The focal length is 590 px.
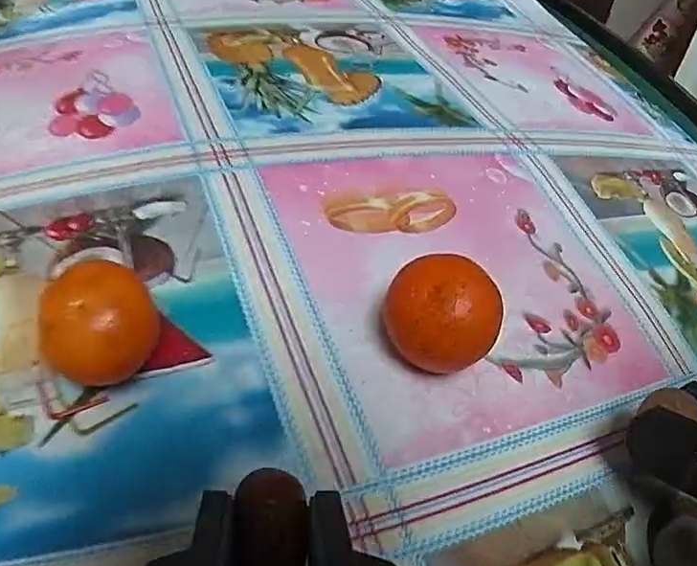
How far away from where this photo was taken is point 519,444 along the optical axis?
162mm

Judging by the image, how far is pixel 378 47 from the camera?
32.9 centimetres

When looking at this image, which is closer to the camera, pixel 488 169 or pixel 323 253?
pixel 323 253

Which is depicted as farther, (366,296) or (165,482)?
(366,296)

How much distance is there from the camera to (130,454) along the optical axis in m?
0.136

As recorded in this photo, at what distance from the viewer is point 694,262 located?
0.251 m

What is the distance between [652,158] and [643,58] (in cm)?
16.9

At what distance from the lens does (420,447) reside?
6.11 inches

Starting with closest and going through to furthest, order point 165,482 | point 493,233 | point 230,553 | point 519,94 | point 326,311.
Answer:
1. point 230,553
2. point 165,482
3. point 326,311
4. point 493,233
5. point 519,94

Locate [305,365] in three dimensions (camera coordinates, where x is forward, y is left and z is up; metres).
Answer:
(0.166, 0.012, -0.023)

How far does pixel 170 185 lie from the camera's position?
20.7 cm

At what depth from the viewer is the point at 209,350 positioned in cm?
16.3

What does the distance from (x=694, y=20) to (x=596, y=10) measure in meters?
0.424

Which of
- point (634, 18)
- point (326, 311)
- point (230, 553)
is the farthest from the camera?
point (634, 18)

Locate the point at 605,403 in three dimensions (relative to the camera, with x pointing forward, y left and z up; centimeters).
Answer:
(17.9, -8.6, -3.7)

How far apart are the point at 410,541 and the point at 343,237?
0.351 ft

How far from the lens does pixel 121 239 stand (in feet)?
0.606

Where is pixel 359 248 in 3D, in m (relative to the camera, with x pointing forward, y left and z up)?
(0.203, -0.004, 0.012)

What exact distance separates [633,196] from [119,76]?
0.850 ft

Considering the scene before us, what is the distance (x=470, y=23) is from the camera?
393mm

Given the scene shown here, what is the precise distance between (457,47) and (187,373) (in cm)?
28.9
